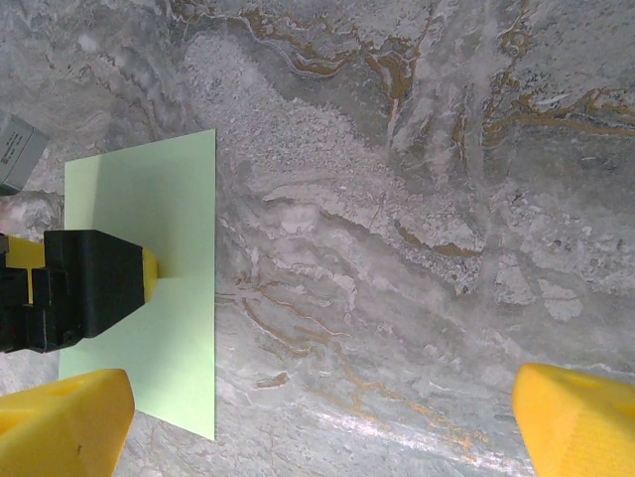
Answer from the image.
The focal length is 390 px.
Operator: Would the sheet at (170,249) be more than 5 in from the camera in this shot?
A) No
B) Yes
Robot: B
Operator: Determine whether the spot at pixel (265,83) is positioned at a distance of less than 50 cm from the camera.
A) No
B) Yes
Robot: B
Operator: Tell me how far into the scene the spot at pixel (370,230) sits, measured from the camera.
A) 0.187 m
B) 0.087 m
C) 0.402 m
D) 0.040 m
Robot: A
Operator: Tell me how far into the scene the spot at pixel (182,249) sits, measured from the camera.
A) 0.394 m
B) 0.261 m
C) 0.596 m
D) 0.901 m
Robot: B
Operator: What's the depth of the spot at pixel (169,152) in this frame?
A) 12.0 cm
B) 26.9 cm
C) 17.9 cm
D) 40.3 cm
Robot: B
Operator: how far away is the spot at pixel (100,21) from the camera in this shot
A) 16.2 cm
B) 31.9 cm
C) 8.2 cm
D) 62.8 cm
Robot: B
